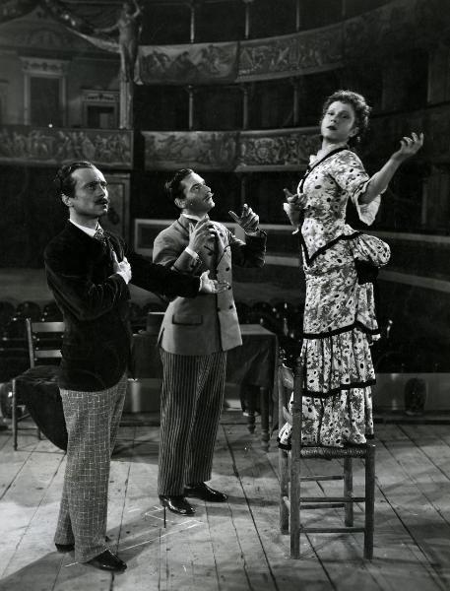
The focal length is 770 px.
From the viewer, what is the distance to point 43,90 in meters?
15.4

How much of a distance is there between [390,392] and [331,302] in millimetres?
3045

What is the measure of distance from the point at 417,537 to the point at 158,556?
1.20 meters

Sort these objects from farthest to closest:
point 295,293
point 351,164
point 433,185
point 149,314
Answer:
point 295,293 → point 433,185 → point 149,314 → point 351,164

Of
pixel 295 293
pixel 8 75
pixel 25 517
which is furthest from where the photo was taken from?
pixel 8 75

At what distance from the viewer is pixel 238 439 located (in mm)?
5328

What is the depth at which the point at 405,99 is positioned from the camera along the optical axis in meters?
11.4

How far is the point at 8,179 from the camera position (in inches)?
579

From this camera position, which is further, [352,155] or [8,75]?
[8,75]

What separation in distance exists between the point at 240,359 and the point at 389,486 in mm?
1320

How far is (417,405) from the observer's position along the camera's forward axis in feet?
19.3

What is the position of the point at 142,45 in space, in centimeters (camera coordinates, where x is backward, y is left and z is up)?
(-1326, 143, 430)

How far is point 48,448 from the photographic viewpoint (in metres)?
5.06

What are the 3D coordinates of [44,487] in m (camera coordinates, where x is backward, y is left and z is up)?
(-4.27, 1.00, -1.06)

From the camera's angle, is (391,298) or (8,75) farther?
(8,75)

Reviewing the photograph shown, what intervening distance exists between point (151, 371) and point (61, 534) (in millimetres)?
1893

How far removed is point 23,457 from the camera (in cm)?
483

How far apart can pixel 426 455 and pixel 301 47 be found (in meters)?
8.79

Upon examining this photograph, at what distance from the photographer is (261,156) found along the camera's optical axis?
13.1 metres

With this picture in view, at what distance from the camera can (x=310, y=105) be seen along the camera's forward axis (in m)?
13.9

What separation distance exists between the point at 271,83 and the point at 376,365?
8.60 metres

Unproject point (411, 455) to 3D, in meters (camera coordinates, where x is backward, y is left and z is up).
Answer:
(-4.91, -1.19, -1.02)

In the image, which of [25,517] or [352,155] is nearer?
[352,155]
